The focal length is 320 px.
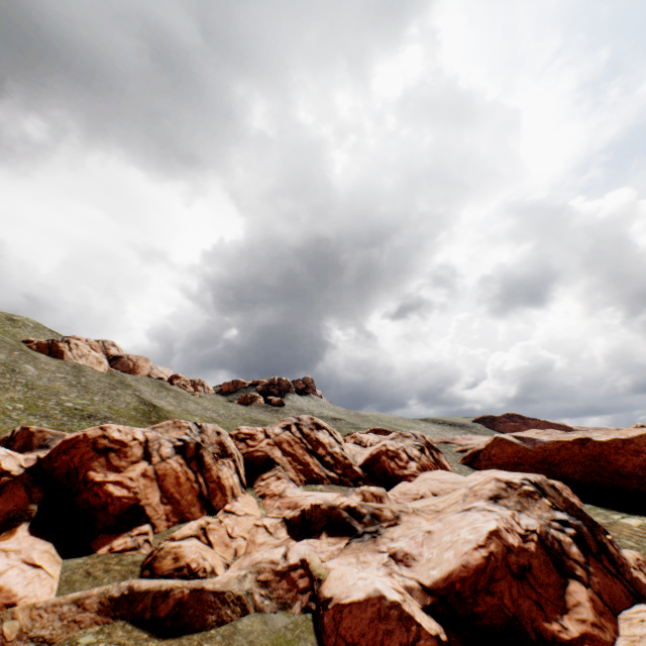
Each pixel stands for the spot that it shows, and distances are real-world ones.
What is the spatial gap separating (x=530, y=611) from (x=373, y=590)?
22.1ft

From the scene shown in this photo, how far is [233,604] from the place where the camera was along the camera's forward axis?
15.5 m

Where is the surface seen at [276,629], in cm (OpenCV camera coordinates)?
(-214, 1394, 1470)

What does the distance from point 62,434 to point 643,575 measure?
149ft

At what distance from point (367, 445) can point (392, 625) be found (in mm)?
40283

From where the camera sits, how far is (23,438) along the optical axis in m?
29.1

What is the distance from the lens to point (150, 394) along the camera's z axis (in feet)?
216

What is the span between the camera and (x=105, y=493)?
21.1 metres

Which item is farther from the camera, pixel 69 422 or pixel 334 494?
pixel 69 422

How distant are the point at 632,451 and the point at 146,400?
246 ft

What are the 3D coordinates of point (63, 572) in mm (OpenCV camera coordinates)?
(-13592, 13064, 16891)

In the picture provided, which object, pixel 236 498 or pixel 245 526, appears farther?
pixel 236 498

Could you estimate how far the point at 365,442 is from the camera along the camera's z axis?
53281 millimetres

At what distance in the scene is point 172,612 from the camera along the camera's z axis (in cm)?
1462

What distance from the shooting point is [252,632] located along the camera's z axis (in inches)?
567

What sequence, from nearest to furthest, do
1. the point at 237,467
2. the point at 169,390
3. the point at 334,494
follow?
the point at 334,494 → the point at 237,467 → the point at 169,390

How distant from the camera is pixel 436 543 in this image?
18.7 meters

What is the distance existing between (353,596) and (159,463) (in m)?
17.0

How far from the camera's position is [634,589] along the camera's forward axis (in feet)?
55.6

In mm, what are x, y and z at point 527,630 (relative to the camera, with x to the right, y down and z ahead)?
(8607, 12943, 13602)

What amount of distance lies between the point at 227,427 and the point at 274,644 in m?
45.9

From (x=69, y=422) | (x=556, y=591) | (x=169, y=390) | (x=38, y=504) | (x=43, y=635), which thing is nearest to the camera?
(x=43, y=635)

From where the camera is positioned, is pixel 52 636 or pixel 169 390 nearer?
pixel 52 636
